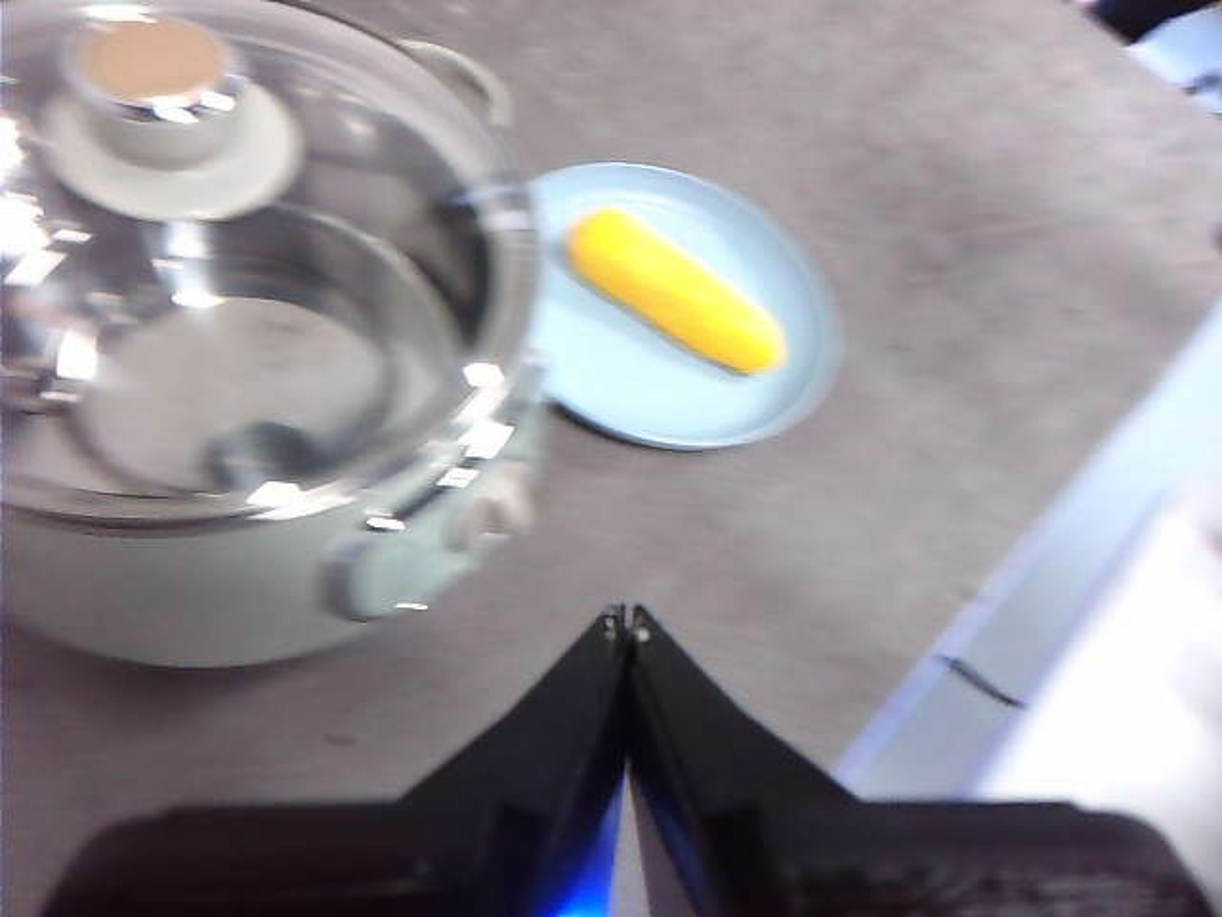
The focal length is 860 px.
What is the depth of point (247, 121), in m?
0.278
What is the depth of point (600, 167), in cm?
52.3
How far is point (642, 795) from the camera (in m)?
0.107
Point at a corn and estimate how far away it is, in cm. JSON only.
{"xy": [617, 253], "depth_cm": 47.1}
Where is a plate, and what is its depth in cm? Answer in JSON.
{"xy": [621, 377], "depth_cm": 46.7}
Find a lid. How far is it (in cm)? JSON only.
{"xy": [270, 243], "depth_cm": 38.1}
